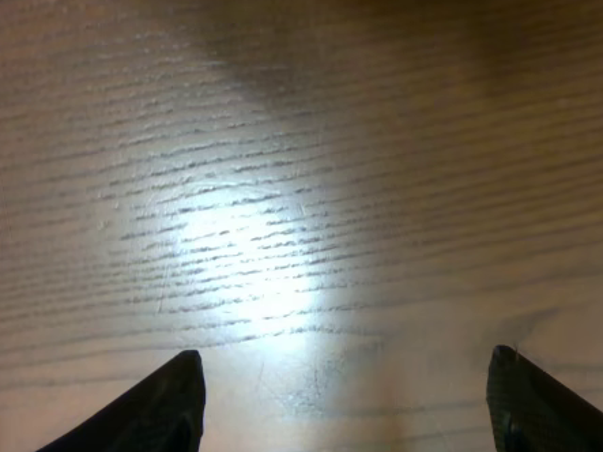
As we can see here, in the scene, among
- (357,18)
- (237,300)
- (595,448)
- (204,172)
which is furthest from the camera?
(237,300)

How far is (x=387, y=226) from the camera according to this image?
0.167 m

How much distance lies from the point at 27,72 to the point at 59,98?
0.010m

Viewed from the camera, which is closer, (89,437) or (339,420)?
(89,437)

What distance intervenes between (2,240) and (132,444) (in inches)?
5.08

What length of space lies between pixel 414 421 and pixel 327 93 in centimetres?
16.8

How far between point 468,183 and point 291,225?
0.068m

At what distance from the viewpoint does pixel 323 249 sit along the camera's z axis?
0.171 metres

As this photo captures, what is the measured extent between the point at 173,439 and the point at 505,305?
0.499 feet

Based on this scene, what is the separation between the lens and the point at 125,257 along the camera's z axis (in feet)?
0.561

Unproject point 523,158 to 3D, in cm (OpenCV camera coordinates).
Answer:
(8.2, -2.5, 15.5)

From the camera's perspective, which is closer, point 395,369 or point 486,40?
point 486,40

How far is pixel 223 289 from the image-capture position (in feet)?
0.586

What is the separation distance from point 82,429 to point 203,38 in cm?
11.0

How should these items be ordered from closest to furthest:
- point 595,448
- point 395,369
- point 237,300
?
1. point 595,448
2. point 237,300
3. point 395,369

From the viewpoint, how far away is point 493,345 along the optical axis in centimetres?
19.6

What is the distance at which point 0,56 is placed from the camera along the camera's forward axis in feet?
0.453

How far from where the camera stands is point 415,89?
0.144 metres

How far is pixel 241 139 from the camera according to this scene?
0.151m

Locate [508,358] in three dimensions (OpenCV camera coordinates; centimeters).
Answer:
(4.1, 2.7, 8.4)

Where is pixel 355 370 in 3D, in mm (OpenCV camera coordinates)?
(25, 66, 201)

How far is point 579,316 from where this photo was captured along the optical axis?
7.50 inches

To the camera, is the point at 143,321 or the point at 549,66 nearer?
the point at 549,66
